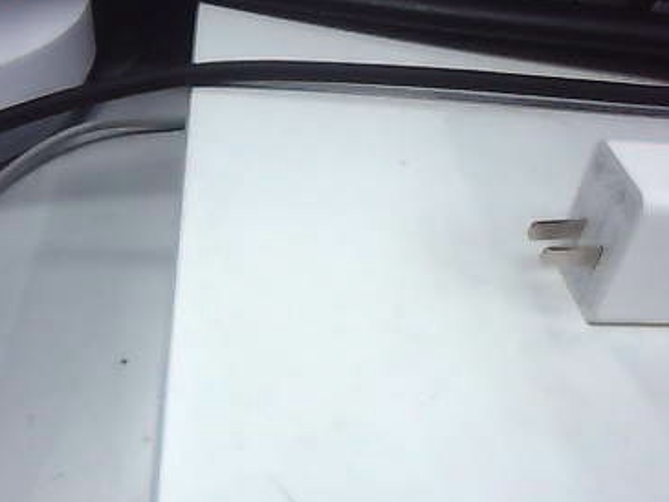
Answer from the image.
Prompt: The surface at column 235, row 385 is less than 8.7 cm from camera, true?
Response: no

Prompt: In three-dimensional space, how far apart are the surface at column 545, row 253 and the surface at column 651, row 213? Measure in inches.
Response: They're about 1.8 in apart.

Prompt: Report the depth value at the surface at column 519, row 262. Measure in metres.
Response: It's about 0.253 m away.

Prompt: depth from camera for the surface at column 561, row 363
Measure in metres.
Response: It's roughly 0.222 m from the lens.

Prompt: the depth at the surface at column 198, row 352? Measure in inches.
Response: Its depth is about 8.2 in.

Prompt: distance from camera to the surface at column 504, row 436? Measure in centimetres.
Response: Its depth is about 20.1 cm.

